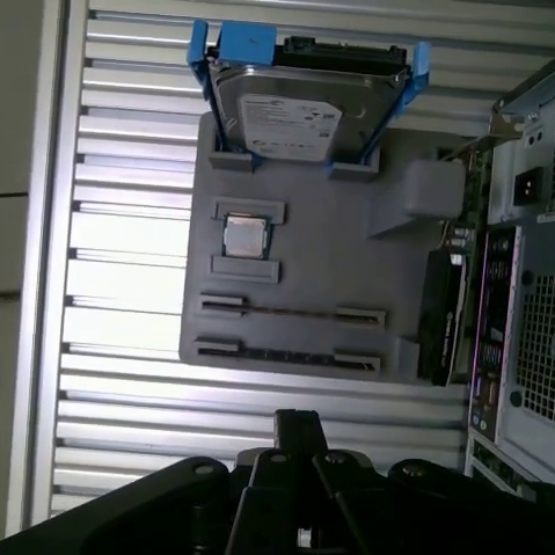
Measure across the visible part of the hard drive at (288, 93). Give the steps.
Actual size ≈ 11.1 cm
Endpoints: (202, 84), (404, 107)
Apparent size = √((404 - 202)² + (107 - 84)²) = 203 px
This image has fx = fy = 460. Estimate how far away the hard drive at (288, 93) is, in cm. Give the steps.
Depth = focal length · actual size / apparent size = 460 · 11.1 / 203 = 25.2 cm
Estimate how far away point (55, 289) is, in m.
0.379
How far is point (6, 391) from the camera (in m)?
1.215
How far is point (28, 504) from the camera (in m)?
0.381
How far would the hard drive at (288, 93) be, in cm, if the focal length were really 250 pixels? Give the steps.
Depth = focal length · actual size / apparent size = 250 · 11.1 / 203 = 13.7 cm
